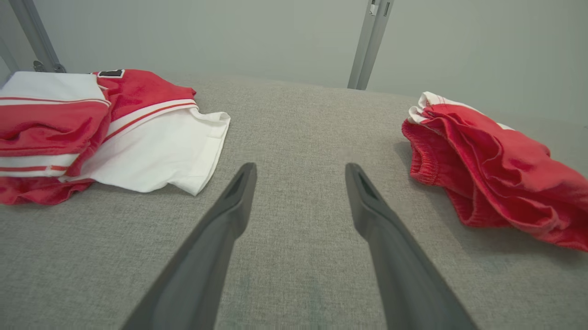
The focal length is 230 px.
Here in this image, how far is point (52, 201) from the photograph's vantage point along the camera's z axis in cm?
17.1

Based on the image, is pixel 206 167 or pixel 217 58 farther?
pixel 217 58

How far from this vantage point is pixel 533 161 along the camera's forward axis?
0.161 meters

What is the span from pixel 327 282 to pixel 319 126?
0.188 m

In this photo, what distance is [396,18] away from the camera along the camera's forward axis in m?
0.629

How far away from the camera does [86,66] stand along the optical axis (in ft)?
2.319

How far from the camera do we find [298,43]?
66.6 centimetres

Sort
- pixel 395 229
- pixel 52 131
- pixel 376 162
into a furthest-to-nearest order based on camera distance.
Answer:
1. pixel 376 162
2. pixel 52 131
3. pixel 395 229

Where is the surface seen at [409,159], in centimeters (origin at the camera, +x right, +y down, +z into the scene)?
(13.3, 0.1, 25.7)

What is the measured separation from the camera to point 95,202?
0.589 feet

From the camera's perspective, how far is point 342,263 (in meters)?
0.165

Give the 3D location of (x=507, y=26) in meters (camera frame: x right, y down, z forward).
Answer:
(0.640, -0.396, 0.630)

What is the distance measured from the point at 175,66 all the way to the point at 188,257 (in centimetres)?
80.1

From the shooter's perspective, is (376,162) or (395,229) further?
(376,162)

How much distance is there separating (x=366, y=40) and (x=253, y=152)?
60.8 cm

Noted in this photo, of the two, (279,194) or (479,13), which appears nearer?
(279,194)

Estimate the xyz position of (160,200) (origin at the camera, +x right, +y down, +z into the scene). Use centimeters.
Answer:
(-11.2, 3.5, 18.7)

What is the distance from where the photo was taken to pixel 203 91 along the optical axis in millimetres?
346

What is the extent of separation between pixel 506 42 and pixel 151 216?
99.6 centimetres

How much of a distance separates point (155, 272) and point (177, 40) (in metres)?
0.718

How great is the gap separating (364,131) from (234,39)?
55.5 cm

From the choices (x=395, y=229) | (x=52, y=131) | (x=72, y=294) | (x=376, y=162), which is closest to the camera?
(x=395, y=229)

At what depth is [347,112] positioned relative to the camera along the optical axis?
13.09 inches
